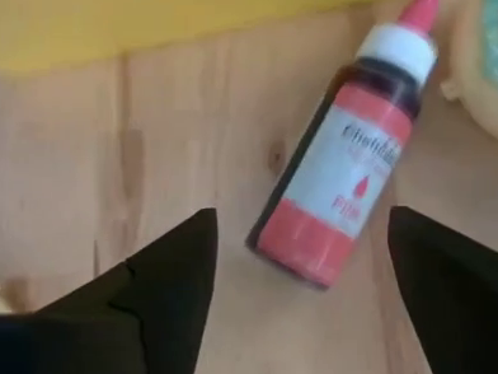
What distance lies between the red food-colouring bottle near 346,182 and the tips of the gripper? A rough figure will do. approximately 1 in
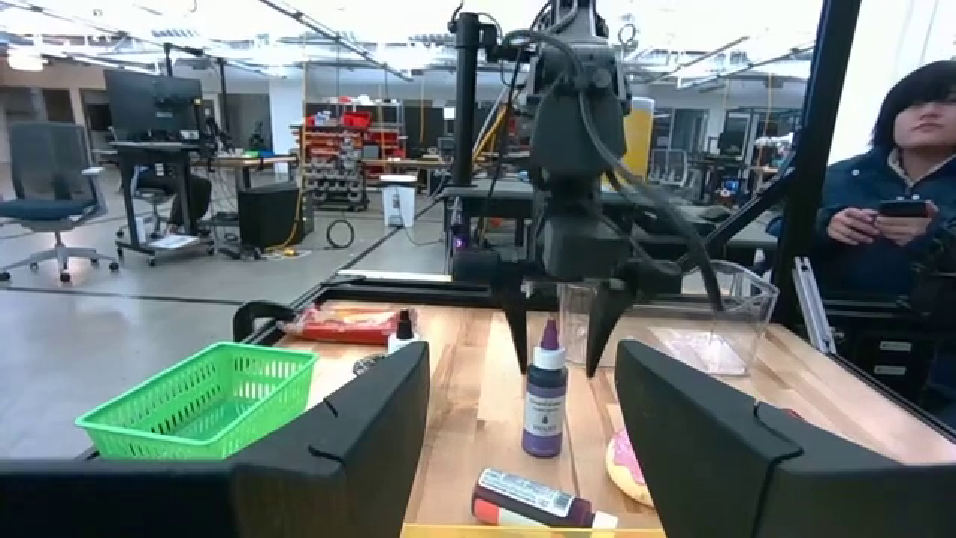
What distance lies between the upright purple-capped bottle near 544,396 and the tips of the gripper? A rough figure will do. approximately 12 in
